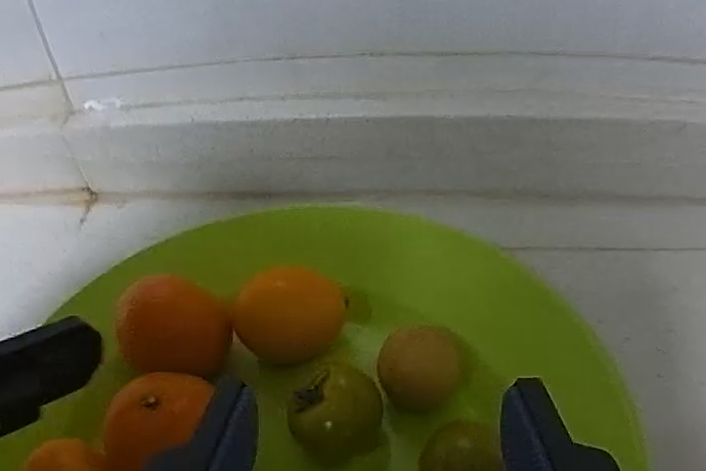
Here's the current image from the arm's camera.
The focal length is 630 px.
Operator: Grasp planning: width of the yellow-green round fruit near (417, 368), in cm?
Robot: 2.6 cm wide.
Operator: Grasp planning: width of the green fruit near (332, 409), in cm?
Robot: 2.8 cm wide.
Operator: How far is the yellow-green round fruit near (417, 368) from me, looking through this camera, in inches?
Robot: Roughly 7.3 in.
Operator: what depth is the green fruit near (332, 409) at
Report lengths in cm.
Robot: 17.6 cm from the camera.
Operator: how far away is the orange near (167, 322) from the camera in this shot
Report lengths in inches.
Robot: Depth: 7.6 in.
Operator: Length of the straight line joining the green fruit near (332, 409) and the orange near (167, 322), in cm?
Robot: About 6.2 cm apart.
